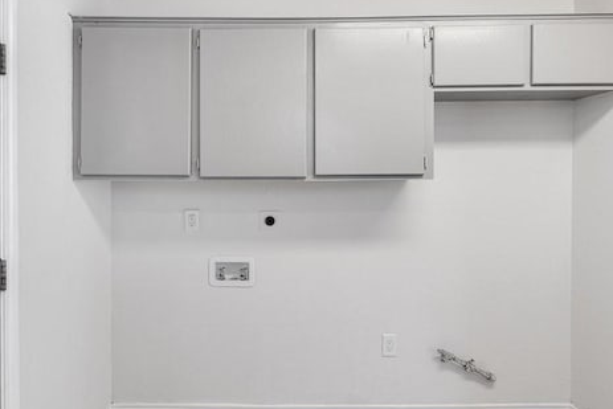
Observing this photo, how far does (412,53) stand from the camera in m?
2.62

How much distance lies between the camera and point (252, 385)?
3110 millimetres

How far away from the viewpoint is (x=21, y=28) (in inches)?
79.3

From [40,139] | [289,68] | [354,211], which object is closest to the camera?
[40,139]

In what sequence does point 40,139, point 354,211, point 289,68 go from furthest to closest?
point 354,211
point 289,68
point 40,139

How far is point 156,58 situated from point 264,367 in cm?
176

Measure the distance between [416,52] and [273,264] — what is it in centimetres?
136

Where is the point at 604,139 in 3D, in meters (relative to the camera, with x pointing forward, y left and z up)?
(2.80, -1.51, 0.33)

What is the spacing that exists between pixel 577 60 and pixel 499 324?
148 centimetres

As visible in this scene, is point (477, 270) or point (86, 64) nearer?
point (86, 64)

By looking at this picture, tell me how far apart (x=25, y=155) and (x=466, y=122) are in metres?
2.23

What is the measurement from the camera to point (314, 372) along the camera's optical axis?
10.2 feet

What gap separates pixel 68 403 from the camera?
2493 millimetres

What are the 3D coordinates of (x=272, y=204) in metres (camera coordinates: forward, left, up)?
(3.05, 0.19, 0.00)

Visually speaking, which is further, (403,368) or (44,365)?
(403,368)

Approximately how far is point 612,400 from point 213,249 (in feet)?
7.15

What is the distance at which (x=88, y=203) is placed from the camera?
2701 mm

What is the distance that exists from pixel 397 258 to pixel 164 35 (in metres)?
1.71

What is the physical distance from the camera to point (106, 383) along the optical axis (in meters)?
3.02

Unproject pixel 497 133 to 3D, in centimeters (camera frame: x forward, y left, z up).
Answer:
(307, -106, 40)

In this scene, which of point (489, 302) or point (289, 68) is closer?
point (289, 68)

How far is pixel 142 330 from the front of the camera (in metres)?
3.08

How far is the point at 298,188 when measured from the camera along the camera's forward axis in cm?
305
